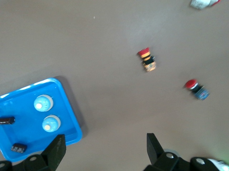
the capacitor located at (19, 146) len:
5.1cm
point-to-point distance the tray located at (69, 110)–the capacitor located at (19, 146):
25.5cm
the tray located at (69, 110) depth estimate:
50.2cm
